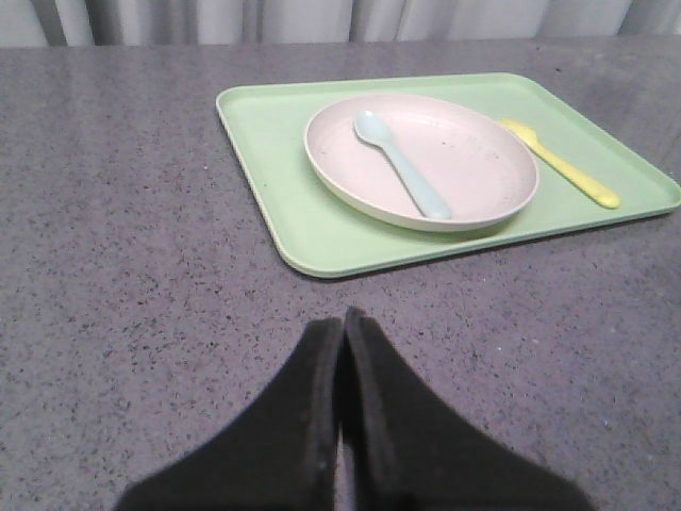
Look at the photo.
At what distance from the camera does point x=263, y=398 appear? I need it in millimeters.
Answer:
Its depth is about 83 millimeters.
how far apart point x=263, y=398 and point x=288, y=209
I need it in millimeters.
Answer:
319 millimeters or so.
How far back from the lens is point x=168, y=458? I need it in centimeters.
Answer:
The camera is 25 centimeters from point x=168, y=458.
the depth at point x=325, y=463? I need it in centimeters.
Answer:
Roughly 7 centimeters from the viewpoint.
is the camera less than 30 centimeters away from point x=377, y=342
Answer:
yes
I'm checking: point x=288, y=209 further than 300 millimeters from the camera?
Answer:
yes
